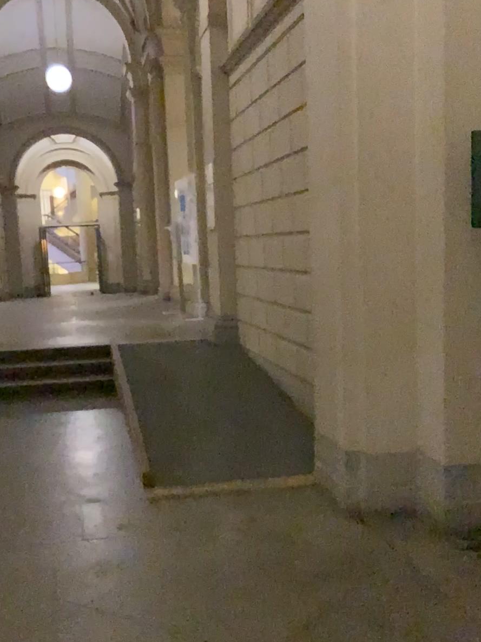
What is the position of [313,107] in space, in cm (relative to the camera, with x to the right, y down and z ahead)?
(35, -103, 427)

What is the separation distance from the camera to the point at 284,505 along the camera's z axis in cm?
452

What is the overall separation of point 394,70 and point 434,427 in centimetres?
169

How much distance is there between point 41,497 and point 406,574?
213 centimetres

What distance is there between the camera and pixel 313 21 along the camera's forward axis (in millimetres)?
4231

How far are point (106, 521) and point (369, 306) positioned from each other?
1.70m

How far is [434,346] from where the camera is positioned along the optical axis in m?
4.01

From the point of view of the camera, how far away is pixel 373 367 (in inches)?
170

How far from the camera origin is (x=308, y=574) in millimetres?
3581

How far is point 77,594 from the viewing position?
3.40m

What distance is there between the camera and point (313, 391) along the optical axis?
4669 millimetres

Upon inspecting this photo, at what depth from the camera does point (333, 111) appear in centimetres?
422

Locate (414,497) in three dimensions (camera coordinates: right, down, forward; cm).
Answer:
(85, 86, 425)

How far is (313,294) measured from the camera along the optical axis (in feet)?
14.8

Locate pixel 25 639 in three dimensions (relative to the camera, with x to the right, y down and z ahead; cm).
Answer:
(-77, 113, 301)
